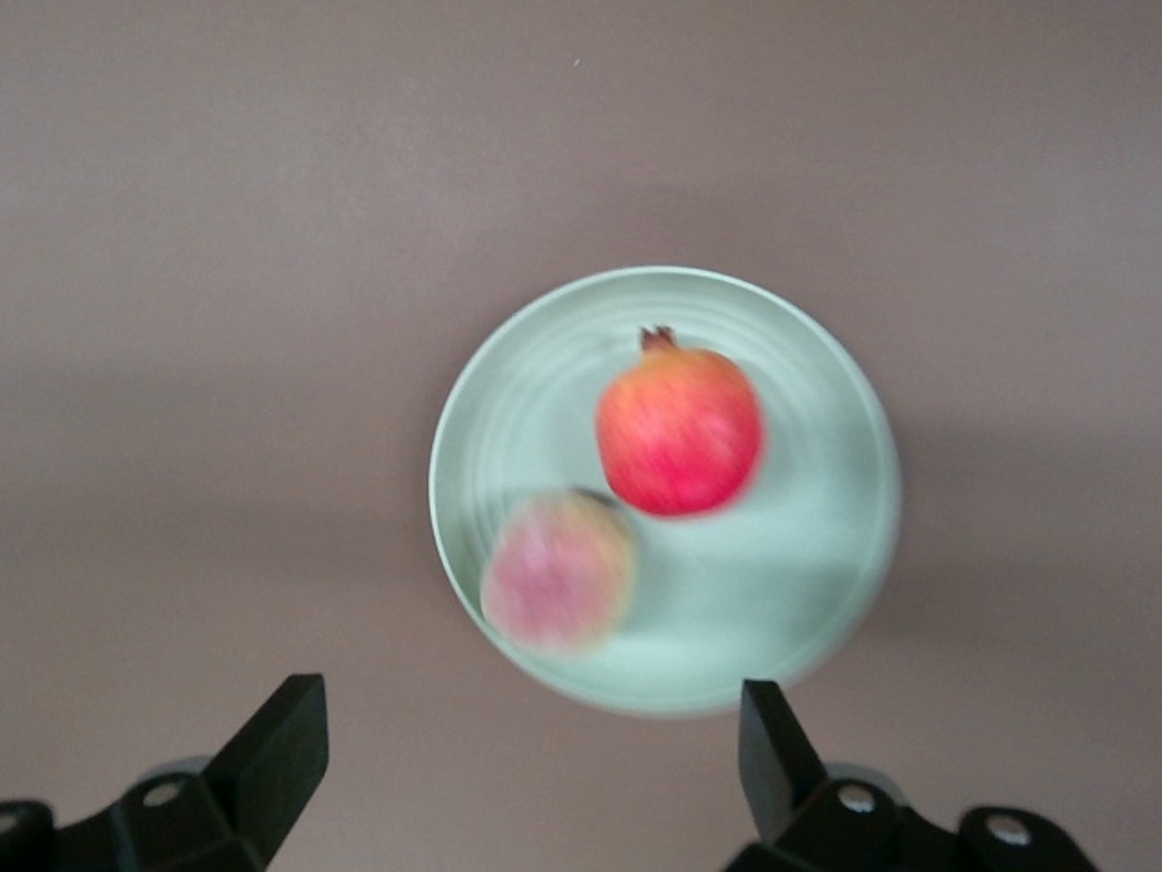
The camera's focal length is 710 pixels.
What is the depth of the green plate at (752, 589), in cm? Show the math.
Actual size ≈ 22.8 cm
Edge pixels: (664, 267), (664, 714)
Apparent size = 714 − 267 = 447 px
Depth = focal length × actual size ÷ apparent size = 710 × 22.8 ÷ 447 = 36.2 cm
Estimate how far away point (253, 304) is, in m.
0.371
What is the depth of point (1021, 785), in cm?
38.2
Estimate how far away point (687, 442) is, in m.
0.296
